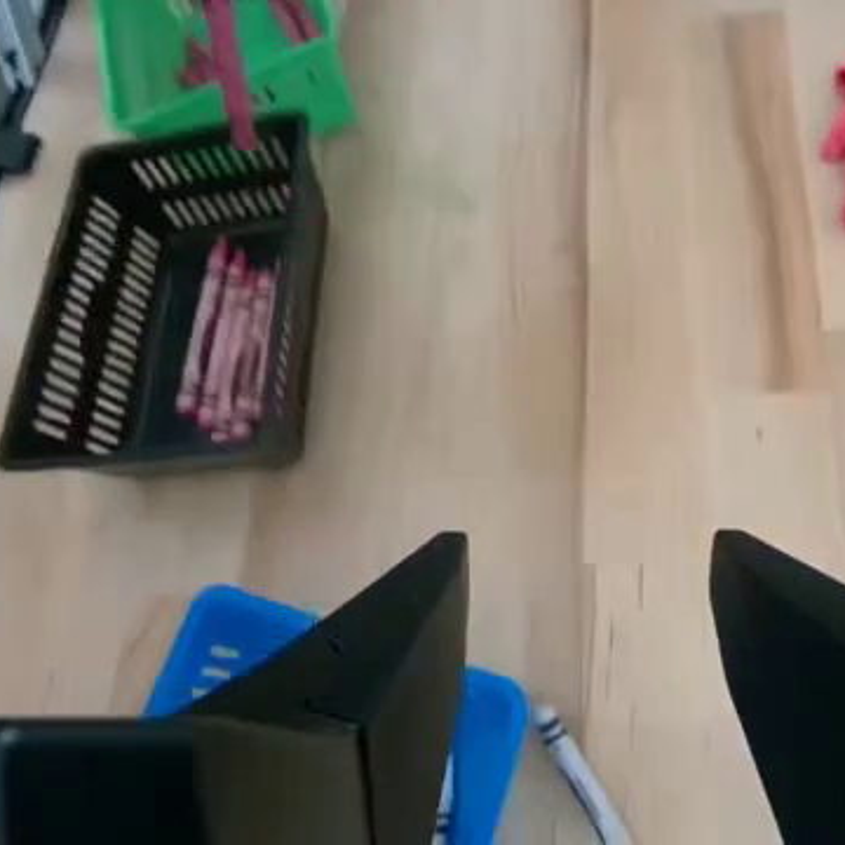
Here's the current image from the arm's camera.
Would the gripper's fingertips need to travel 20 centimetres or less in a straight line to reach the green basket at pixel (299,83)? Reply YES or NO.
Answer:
NO
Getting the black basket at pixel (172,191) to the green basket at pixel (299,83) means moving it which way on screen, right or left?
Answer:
right
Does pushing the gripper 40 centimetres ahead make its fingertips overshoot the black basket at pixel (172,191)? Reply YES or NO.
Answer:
YES
